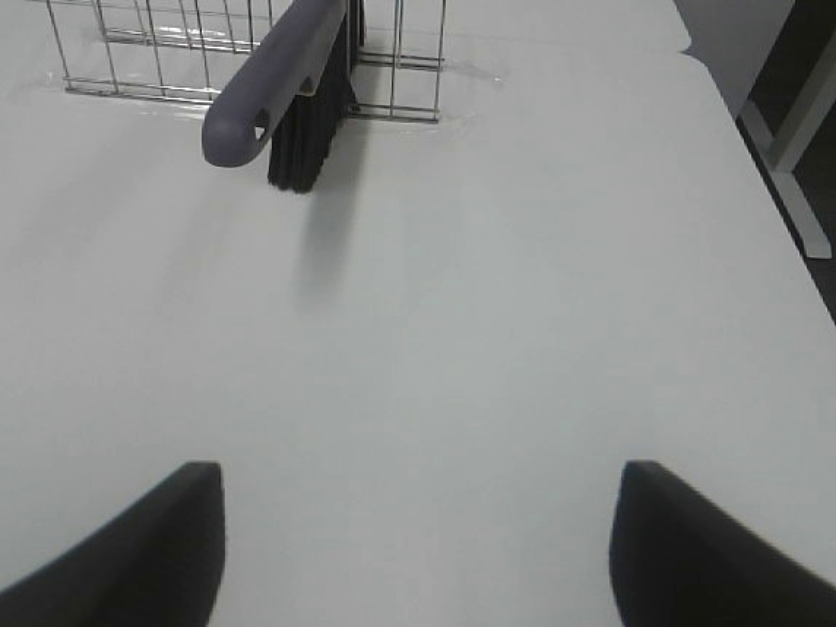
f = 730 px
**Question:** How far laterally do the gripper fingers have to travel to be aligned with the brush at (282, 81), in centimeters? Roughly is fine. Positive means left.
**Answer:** 7

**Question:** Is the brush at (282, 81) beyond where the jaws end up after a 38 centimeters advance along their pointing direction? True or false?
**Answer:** false

